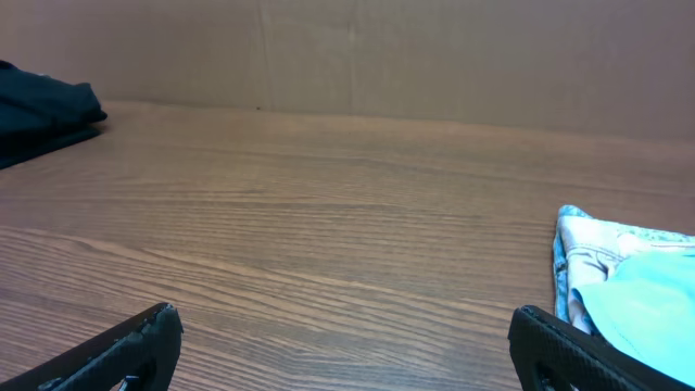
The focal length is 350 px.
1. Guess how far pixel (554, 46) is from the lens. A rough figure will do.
51 cm
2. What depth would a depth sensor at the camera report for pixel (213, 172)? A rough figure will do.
49 cm
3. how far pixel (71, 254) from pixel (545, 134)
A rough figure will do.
65 cm
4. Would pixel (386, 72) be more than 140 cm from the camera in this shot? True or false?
false
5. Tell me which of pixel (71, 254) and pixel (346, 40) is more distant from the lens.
pixel (346, 40)
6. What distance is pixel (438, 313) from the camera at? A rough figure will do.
29 cm
